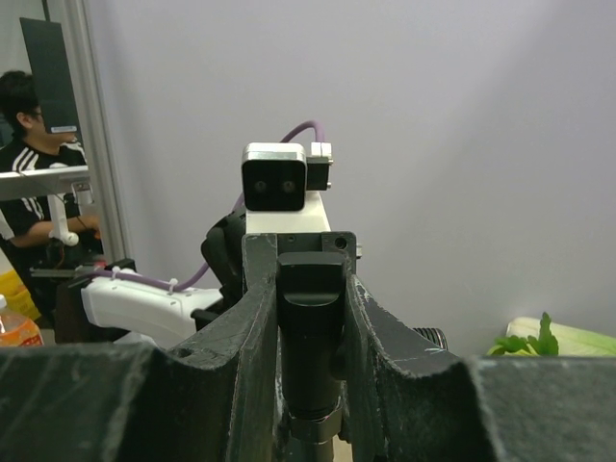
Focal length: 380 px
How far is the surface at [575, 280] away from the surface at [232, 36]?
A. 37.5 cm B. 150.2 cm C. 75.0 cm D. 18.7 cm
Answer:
C
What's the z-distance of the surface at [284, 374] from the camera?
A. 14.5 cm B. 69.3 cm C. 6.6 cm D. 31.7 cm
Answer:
A
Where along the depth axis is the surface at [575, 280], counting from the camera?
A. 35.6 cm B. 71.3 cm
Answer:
B
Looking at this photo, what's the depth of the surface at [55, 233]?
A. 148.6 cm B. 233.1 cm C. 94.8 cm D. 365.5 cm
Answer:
A
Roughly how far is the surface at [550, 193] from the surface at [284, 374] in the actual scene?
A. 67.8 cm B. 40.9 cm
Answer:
A
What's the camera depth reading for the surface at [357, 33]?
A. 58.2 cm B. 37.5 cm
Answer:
A
